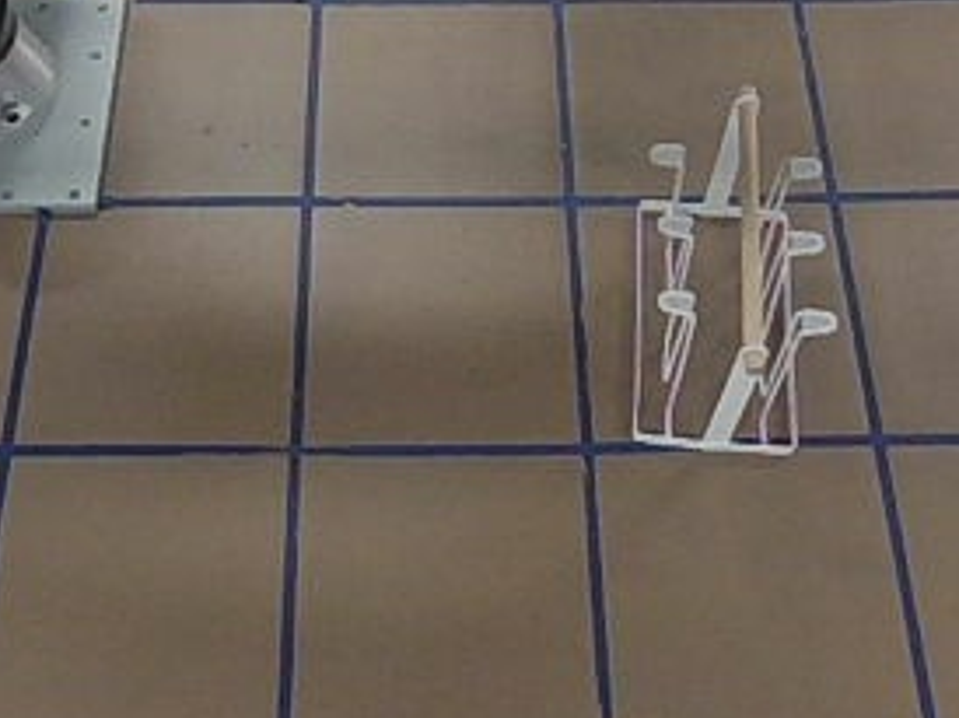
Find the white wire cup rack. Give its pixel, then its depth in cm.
(708, 330), 111.0 cm
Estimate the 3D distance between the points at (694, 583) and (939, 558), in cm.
19.5
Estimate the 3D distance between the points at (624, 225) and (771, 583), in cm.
33.8
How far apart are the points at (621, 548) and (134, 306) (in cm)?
46.5
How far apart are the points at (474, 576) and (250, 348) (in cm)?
27.4
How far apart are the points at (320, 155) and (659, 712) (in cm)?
57.1
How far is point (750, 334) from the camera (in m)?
0.914
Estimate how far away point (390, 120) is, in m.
1.225
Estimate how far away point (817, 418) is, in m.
1.073
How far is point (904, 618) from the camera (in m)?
0.990
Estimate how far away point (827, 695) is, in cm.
96.3
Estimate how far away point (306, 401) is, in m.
1.085
